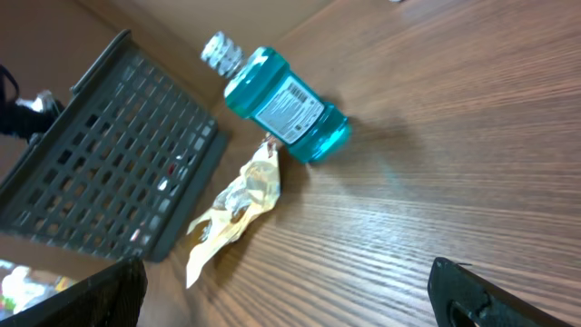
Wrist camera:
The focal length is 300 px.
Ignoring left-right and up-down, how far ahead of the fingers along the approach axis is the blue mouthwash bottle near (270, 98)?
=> about 23.7 centimetres
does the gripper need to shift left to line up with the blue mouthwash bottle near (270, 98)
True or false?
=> true
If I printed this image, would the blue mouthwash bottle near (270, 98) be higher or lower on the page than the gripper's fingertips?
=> higher
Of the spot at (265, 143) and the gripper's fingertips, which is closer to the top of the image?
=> the spot at (265, 143)
